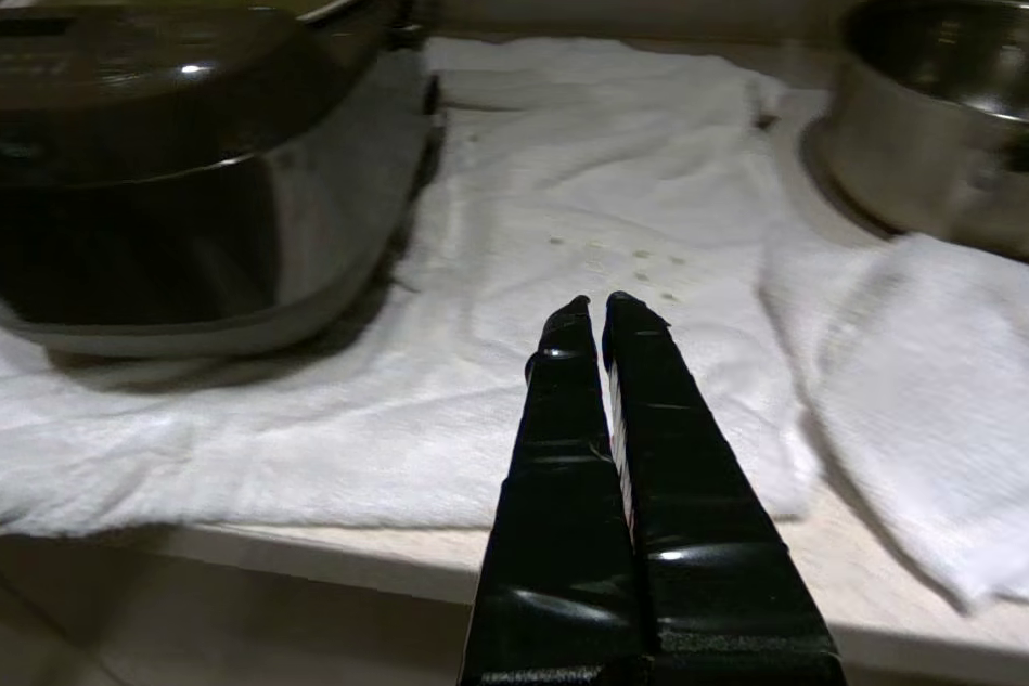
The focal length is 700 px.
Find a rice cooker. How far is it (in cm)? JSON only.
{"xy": [139, 166], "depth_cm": 30.6}
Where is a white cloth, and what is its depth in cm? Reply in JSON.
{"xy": [997, 469], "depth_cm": 34.0}
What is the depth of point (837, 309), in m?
0.419
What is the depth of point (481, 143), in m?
0.596
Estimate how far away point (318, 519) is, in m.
0.359
